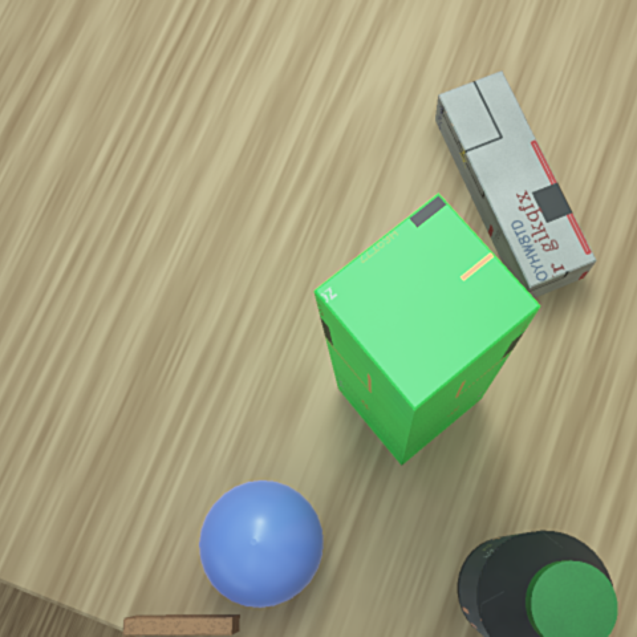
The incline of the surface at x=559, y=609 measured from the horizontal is 0 deg.
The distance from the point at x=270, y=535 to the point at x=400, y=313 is 0.16 m.
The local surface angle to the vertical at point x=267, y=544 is 78 deg.
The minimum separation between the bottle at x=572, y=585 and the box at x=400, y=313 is 0.06 m.
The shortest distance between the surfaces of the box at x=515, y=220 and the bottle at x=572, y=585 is 0.13 m.
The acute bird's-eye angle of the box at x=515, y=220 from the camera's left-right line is 68 deg.
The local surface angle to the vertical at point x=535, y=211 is 90 deg.
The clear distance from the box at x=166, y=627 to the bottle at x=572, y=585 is 0.11 m.
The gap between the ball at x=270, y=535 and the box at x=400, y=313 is 0.05 m.
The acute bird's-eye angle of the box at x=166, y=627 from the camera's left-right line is 0 deg.
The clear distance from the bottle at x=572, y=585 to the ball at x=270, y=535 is 0.07 m.
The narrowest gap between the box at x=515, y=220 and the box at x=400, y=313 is 0.05 m.
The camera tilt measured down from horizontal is 75 deg.
